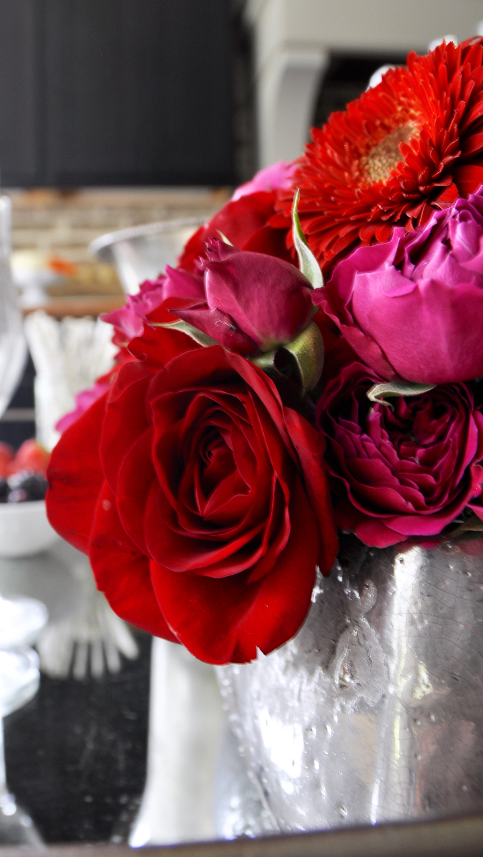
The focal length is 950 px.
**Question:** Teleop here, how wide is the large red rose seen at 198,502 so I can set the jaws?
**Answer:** Approx. 9.4 cm

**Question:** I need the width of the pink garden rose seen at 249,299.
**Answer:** Approx. 3.1 cm

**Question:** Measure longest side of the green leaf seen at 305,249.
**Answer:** Approx. 3.0 cm

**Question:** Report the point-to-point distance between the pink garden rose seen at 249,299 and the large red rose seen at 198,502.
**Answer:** Approx. 6.1 cm

